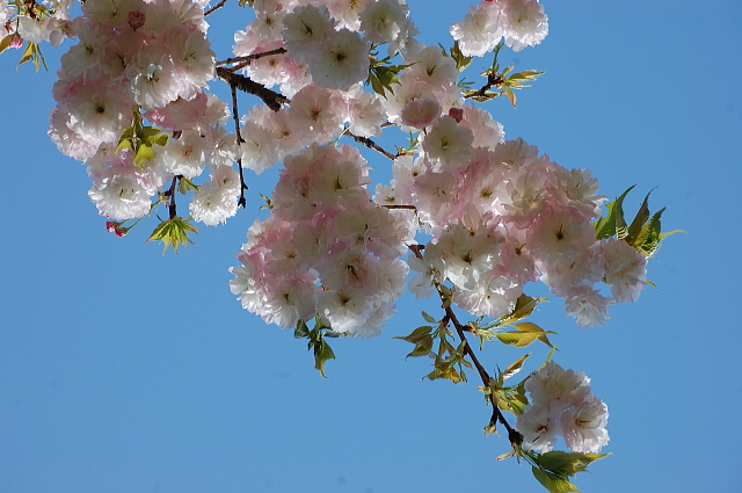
Can u tell how long the blossom cluster at x=508, y=224 is
No need to be exact. Tell me briefly. About 21 centimetres.
Check the length of the bare branch section at x=475, y=361. No need to be exact. Tell me briefly. 18 centimetres, roughly.
Tell me how far into the scene the blossom cluster at x=508, y=224 sits, measured from the camera. No need to be exact. Tell me briefly. That's 54 centimetres.
